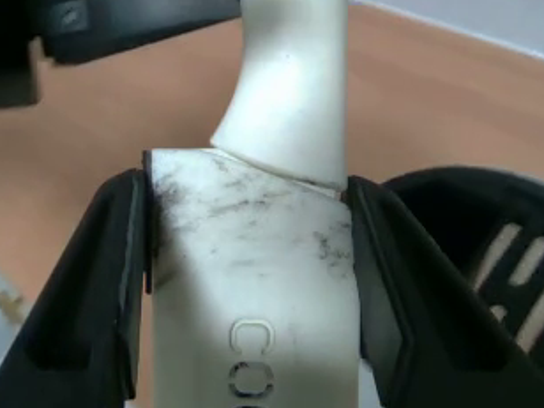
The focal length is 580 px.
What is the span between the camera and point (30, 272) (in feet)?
1.776

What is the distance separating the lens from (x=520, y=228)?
31.0 cm

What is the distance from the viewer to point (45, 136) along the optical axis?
68.9 centimetres

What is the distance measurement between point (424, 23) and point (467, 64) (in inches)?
3.07

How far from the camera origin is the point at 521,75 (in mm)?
731

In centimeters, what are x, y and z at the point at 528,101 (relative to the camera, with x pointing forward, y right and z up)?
(70.4, 29.3, 11.8)

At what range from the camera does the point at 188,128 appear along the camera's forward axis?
69.0 cm

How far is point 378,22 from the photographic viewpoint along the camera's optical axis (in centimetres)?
81.9

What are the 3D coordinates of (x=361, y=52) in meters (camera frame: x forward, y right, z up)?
(0.774, 0.113, 0.199)

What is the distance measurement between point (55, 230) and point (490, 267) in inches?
17.19

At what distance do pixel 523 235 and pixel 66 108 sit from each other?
0.594 metres

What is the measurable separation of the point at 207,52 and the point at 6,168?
319mm

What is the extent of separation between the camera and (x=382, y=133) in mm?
671

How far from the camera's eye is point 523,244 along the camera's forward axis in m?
0.304

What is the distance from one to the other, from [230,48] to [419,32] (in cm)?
25.3

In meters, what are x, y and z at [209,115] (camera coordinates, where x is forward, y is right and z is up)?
(0.700, -0.078, 0.107)

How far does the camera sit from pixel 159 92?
29.20 inches

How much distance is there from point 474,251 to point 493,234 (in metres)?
0.015
